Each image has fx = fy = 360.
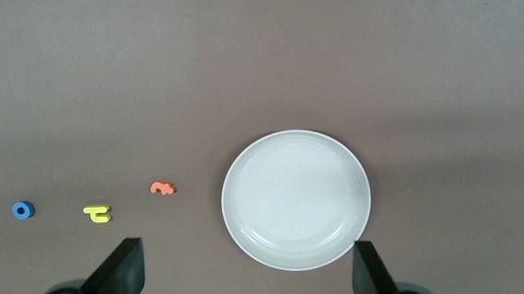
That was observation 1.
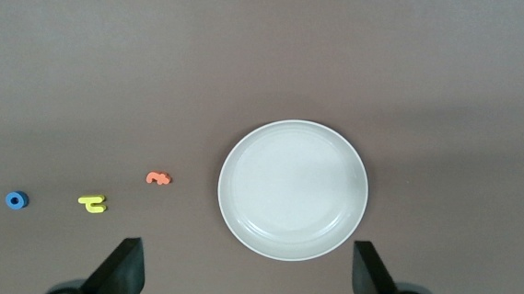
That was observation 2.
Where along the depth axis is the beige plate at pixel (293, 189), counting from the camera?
Its depth is about 0.491 meters.
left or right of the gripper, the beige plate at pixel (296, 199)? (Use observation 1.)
Looks like right.
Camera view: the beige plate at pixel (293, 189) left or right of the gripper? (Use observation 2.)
My answer: right.
